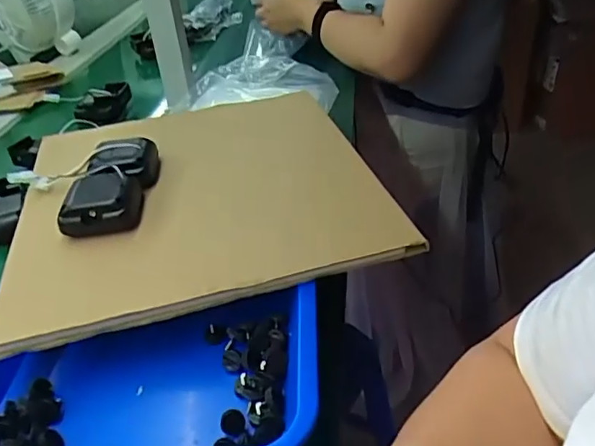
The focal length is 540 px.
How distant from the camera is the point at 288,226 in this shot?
3.340 feet

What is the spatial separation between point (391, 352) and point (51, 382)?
948mm

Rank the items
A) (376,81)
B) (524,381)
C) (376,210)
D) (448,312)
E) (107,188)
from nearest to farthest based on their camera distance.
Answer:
1. (524,381)
2. (107,188)
3. (376,81)
4. (376,210)
5. (448,312)

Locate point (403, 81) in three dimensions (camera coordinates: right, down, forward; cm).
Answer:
(17.6, -23.7, 90.1)

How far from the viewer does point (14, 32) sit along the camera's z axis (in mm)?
1096

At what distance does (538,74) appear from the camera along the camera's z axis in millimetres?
2100

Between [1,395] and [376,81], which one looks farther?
[376,81]

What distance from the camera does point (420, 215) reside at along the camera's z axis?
1086 mm

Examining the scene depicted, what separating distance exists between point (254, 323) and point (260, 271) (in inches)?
25.36

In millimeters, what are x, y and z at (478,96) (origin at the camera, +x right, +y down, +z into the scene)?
(338, -236, 1013)

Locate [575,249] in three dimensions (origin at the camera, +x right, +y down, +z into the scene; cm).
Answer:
(78.8, 7.6, 154.8)

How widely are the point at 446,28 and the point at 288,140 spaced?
0.33 meters

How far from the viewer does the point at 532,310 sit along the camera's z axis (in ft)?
1.11

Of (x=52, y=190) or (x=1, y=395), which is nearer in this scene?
(x=1, y=395)

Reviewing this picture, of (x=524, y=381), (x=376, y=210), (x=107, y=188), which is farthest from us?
(x=376, y=210)

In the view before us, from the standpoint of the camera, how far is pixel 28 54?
3.680 feet

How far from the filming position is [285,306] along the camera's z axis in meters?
0.43

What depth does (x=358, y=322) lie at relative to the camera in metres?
1.20

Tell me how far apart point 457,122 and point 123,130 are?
61.7 cm

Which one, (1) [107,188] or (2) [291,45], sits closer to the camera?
(1) [107,188]

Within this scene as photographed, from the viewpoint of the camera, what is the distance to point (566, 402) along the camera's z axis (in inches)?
11.36

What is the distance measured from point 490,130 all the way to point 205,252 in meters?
0.62

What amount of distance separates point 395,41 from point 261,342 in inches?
23.96
